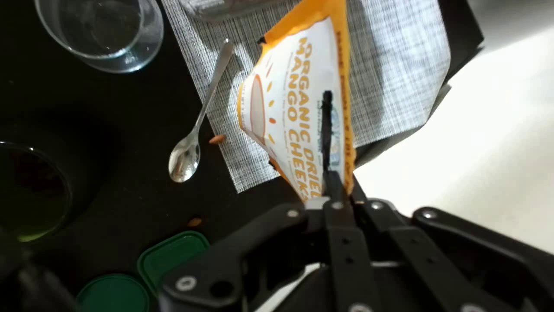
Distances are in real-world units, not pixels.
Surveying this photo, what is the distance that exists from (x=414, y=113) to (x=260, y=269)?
0.391 m

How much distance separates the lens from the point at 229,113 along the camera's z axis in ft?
1.270

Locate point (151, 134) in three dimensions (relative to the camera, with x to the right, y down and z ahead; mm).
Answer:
(-148, -27, 368)

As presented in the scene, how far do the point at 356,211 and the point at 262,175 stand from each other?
289 millimetres

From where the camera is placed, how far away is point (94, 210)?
14.72 inches

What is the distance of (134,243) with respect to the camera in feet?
1.305

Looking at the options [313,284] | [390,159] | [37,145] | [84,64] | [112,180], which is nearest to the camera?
[313,284]

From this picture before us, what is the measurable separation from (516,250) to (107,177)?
1.258 ft

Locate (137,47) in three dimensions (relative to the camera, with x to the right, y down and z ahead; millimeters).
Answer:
(-118, -92, 266)

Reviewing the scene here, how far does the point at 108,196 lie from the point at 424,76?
16.85 inches

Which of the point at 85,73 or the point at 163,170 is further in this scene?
the point at 163,170

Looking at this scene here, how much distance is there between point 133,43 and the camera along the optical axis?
25.6 centimetres

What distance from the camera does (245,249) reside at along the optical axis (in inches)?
3.87

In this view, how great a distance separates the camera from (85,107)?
0.342 metres

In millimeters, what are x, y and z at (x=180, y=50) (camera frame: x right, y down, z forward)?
(-110, -119, 353)

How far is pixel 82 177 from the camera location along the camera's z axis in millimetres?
280

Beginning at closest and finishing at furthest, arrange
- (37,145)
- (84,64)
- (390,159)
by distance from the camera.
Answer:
(37,145), (84,64), (390,159)

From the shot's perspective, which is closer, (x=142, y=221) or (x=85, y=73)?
(x=85, y=73)

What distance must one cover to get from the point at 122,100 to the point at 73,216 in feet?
0.438

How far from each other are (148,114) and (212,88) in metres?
0.078

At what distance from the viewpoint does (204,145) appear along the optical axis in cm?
38.9

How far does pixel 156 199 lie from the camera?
1.280ft
